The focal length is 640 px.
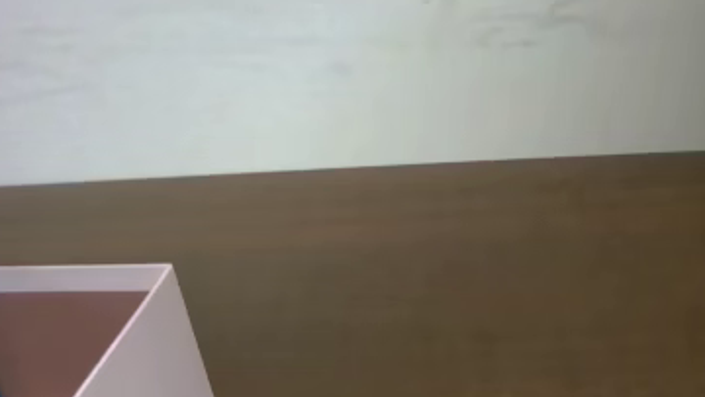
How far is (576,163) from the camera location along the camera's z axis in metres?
0.59

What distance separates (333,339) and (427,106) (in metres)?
0.28

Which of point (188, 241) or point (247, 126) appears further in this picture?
point (247, 126)

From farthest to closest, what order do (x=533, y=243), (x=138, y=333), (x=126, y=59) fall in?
(x=126, y=59) → (x=533, y=243) → (x=138, y=333)

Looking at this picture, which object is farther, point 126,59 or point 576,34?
point 126,59

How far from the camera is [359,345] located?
39.4 cm

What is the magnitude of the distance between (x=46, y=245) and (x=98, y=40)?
0.19 meters

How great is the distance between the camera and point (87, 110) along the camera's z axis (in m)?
0.65

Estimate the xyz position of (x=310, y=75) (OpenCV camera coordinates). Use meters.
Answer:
(-0.036, -0.113, 0.605)

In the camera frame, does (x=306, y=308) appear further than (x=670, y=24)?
No

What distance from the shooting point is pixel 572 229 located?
486mm

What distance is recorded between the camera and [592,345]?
0.36 m

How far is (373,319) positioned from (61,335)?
17.5cm

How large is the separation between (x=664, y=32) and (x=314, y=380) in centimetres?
43.4

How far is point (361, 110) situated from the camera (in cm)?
61.4

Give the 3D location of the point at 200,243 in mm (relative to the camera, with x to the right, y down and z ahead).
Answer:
(-119, 37, 537)

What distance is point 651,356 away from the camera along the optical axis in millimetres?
346

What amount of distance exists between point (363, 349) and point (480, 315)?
0.259 ft

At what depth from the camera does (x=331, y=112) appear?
2.031 feet

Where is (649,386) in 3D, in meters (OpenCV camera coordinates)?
(0.164, 0.104, 0.326)

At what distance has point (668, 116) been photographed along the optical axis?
0.58 metres

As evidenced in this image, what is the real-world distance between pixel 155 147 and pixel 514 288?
394mm

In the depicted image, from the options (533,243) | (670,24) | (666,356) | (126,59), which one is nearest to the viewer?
(666,356)
